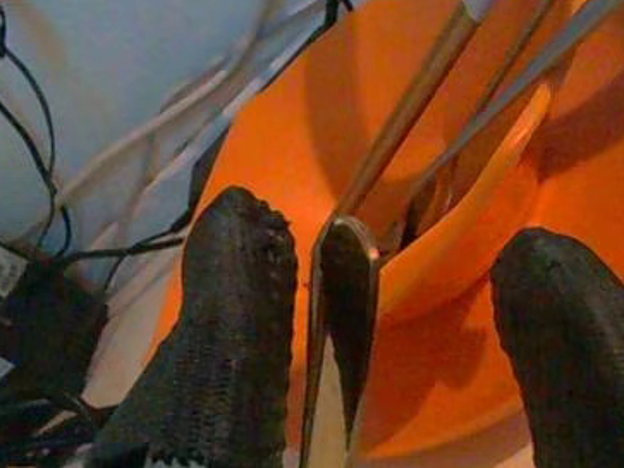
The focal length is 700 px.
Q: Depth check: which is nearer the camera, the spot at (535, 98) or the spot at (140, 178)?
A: the spot at (535, 98)
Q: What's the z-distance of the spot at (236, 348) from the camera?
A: 7.1 cm
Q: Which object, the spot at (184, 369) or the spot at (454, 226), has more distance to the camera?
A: the spot at (454, 226)
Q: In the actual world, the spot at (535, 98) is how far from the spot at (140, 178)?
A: 37.1 cm
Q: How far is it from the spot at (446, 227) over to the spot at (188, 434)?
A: 9.3 cm
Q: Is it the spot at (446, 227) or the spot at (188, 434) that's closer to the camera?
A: the spot at (188, 434)
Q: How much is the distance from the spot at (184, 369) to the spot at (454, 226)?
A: 8.7 cm
